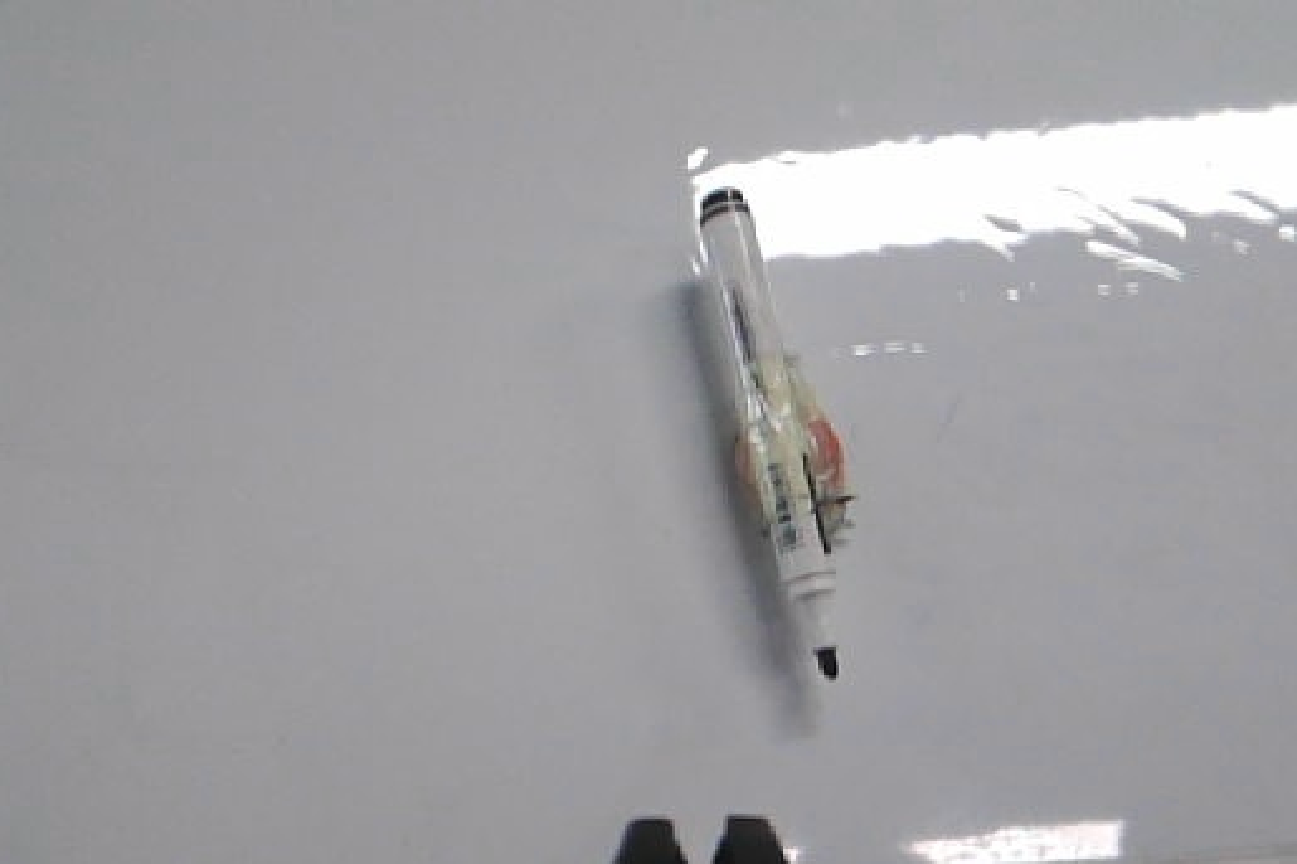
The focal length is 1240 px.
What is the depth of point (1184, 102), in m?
0.40
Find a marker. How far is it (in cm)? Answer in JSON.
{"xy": [792, 467], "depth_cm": 32.5}
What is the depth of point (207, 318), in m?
0.35
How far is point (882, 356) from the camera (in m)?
0.36
